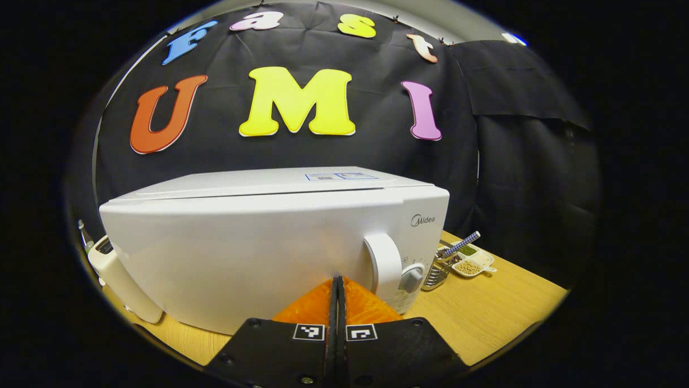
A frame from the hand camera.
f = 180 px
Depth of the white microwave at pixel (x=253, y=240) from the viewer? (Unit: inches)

~4.2 inches

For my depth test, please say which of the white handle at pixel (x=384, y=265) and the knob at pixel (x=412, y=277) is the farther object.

the knob

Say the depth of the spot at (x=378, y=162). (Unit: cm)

~54.8 centimeters

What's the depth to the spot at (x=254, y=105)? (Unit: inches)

~15.7 inches

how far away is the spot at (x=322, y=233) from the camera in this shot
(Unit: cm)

~12.0 centimeters

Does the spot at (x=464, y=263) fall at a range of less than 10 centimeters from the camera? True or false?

false

